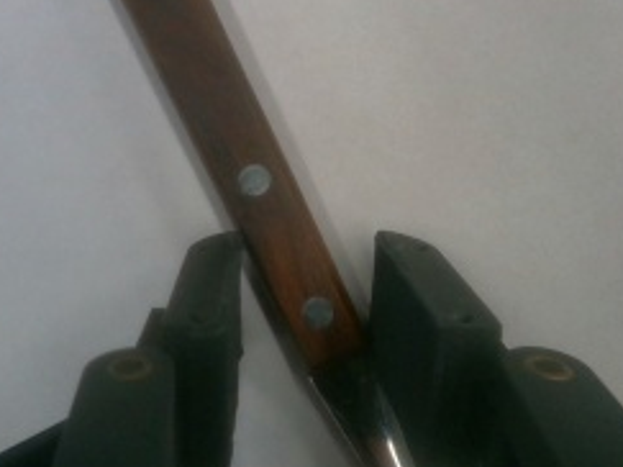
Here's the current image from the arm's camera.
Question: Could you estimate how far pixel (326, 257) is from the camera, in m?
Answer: Maybe 0.11 metres.

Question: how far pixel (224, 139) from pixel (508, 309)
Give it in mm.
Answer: They're about 65 millimetres apart.

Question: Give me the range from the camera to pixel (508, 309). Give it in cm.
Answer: Looks like 11 centimetres.

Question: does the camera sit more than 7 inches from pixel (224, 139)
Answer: no

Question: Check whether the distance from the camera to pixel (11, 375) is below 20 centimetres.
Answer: yes

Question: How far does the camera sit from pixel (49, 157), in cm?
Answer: Pixel (49, 157) sits about 11 centimetres away.

